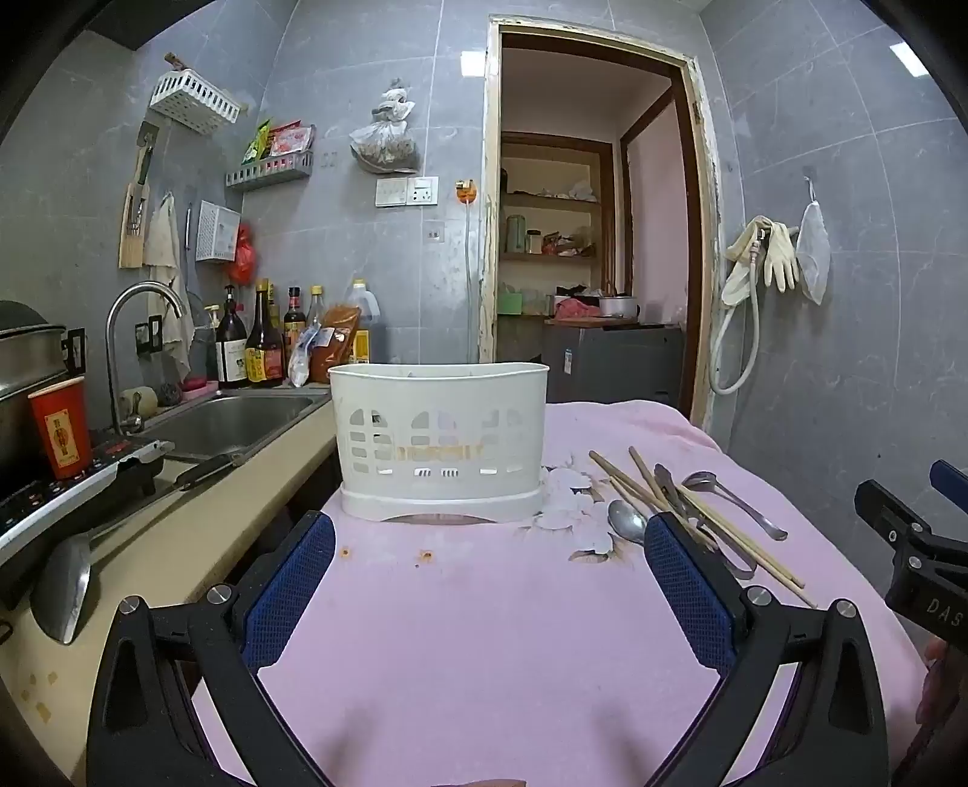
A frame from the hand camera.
Q: What's the 3D distance the sink near (x=236, y=421) to the white plastic utensil holder near (x=440, y=437)?
a: 199.8 cm
b: 140.2 cm
c: 69.0 cm
d: 98.3 cm
A: c
Q: Range to the sink?
a: 36.3 cm
b: 71.7 cm
A: b
Q: The white plastic utensil holder: how wide?
a: 4.0 cm
b: 17.6 cm
c: 8.4 cm
d: 37.1 cm
A: b
